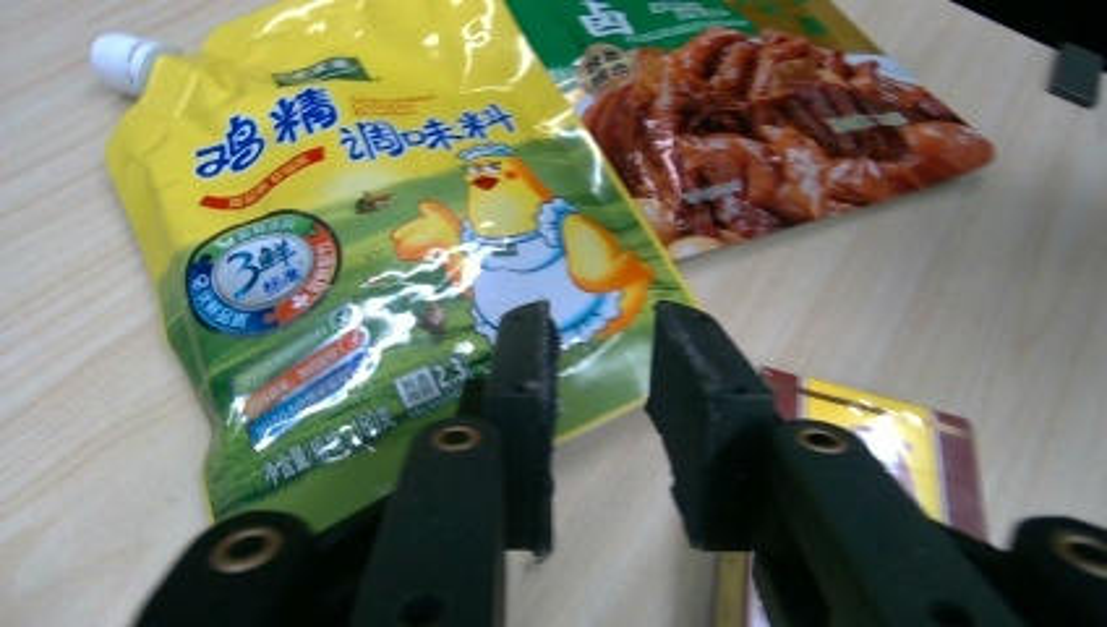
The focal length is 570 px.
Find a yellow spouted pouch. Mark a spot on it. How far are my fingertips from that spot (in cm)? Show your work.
Where the fingertips would meet: at (601, 351), depth ≈ 11.4 cm
Yellow spouted pouch: at (374, 197), depth ≈ 16.8 cm
Ahead = object depth − fingertip depth = 16.8 − 11.4 = 5.4 cm
Right of the fingertips ≈ -6.3 cm
Down from the fingertips ≈ -4.2 cm
Straight-line distance = √(ahead² + right² + down²) = √(5.4² + (-6.3)² + (-4.2)²) = 9.3 cm
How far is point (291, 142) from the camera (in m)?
0.179
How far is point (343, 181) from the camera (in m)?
0.170
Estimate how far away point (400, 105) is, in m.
0.200
